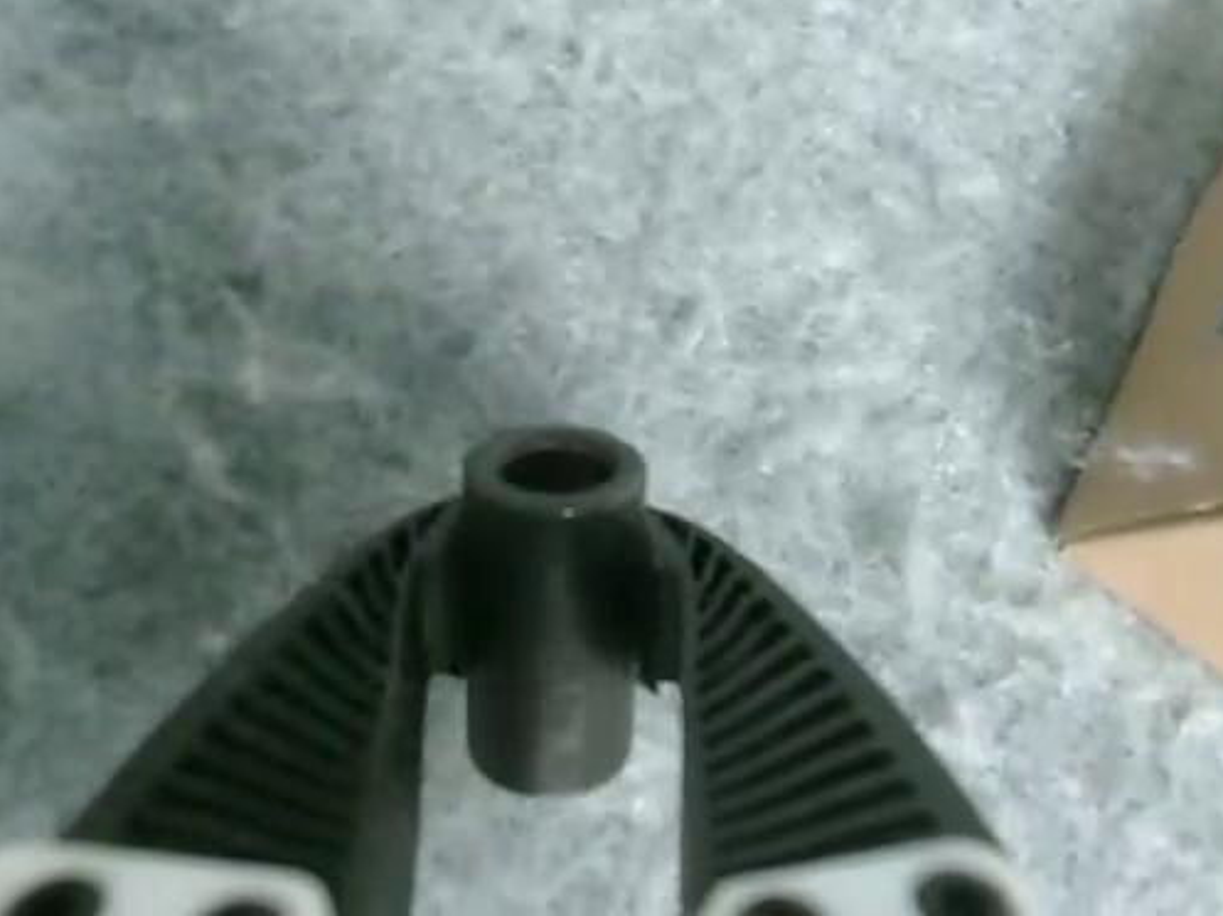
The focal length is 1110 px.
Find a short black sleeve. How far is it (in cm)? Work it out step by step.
Pixel: (549, 597)
Edge pixels: (554, 427), (554, 794)
Apparent size = 794 - 427 = 367 px
Real size ≈ 3.9 cm
Depth = focal length × real size / apparent size = 1110 × 3.9 / 367 = 11.8 cm
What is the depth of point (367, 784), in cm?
8.5
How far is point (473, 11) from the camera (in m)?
0.175
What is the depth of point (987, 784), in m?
0.159
